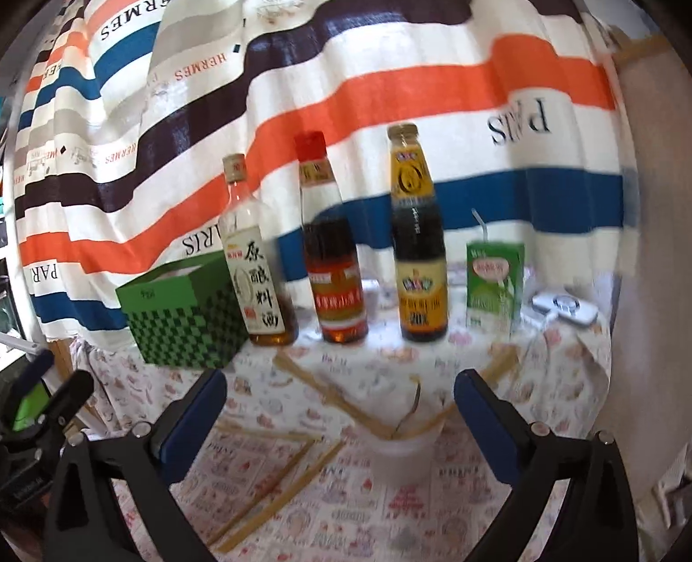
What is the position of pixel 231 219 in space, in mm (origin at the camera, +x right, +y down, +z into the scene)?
(-139, -76, 309)

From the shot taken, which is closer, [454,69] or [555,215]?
[555,215]

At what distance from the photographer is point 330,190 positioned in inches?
11.82

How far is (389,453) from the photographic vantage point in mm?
226

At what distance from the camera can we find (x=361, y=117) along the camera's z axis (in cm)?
26.3

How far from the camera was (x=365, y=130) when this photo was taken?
0.883ft

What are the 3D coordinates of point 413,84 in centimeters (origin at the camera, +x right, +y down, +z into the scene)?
(7.6, -22.1, 24.4)

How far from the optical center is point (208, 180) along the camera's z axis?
0.357 meters

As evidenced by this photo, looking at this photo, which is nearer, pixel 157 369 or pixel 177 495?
pixel 177 495

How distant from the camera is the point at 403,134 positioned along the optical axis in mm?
251

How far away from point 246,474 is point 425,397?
266 millimetres

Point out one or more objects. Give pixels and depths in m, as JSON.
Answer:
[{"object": "chopsticks", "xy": [284, 499], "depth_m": 0.254}]

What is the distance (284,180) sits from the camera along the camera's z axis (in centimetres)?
31.1

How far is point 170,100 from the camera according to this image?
10.23 inches

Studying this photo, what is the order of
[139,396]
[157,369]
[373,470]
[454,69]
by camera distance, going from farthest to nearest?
1. [139,396]
2. [157,369]
3. [373,470]
4. [454,69]

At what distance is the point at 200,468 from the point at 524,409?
1.579 feet

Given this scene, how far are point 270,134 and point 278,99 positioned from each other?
5.0cm

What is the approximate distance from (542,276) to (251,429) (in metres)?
0.454
